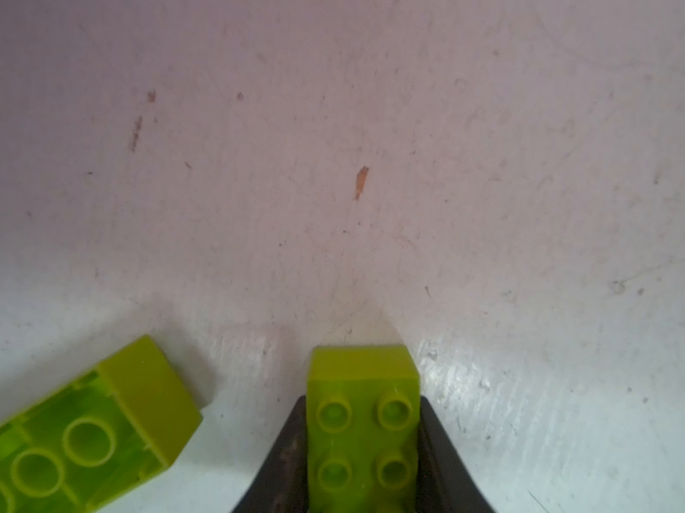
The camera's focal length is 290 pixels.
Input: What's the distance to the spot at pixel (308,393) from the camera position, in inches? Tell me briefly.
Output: Close to 3.1 inches.
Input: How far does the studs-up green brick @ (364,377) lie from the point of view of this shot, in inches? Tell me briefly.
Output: 3.1 inches or so.
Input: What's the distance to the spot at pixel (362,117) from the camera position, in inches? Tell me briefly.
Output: About 3.5 inches.
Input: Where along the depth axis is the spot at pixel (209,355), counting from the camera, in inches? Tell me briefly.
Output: The spot at pixel (209,355) sits about 3.9 inches away.
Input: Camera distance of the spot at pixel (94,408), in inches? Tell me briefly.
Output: I'd estimate 3.2 inches.
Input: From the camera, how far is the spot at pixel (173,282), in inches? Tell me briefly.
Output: I'd estimate 3.8 inches.
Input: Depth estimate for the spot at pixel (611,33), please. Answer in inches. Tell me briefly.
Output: Somewhere near 3.2 inches.
